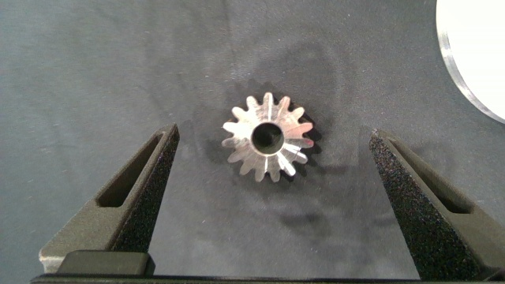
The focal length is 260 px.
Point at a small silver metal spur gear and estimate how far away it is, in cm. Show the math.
Location: (267, 141)
Endpoints: (266, 172), (270, 92)
Size in pixels = √((270 − 266)² + (172 − 92)²) = 80 px
Actual size ≈ 3.9 cm
Depth = focal length × actual size / size in pixels = 260 × 3.9 / 80 = 12.7 cm
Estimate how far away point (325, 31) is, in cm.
13.2
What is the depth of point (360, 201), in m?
0.151
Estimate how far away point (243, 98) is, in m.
0.140
